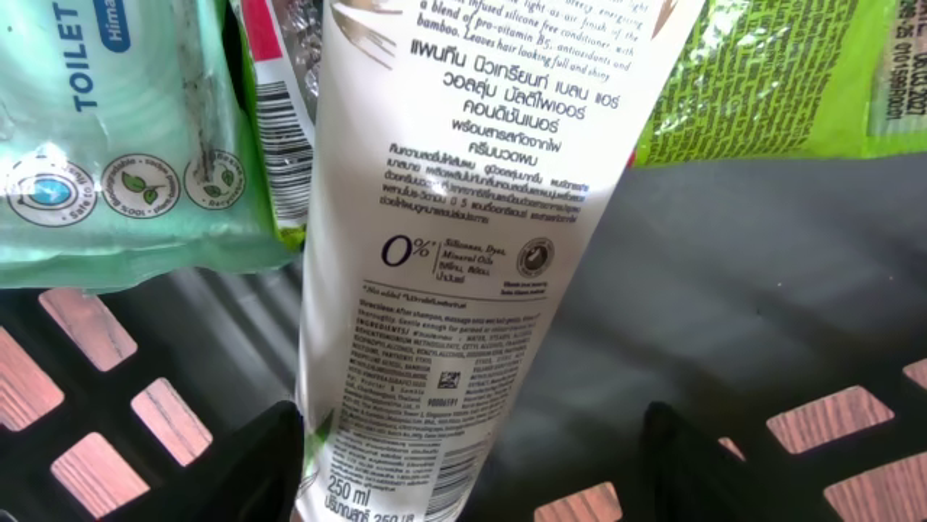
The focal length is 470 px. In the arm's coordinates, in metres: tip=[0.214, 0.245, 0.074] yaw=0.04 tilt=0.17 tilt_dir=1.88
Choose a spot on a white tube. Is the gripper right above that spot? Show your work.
White tube: pixel (451, 290)
Where the gripper would land: (461, 413)
Error right in the picture ≈ -0.002 m
Error up in the picture ≈ 0.030 m
Picture right, in the arm's axes = (cos(yaw), sin(yaw)) = (cos(0.04), sin(0.04)) = (0.999, 0.040)
Picture up, in the arm's axes = (-sin(yaw), cos(yaw)) = (-0.040, 0.999)
Move = error right × picture right + error up × picture up = -0.002 × (0.999, 0.040) + 0.030 × (-0.040, 0.999) = (-0.003, 0.030) m
New position = tip + move = (0.214, 0.245) + (-0.003, 0.030) = (0.211, 0.275) m
Length of the move = √((-0.003)² + 0.030²) = 0.030 m
Lined up (within 0.02 m)? 0.030 ≥ 0.02, so no
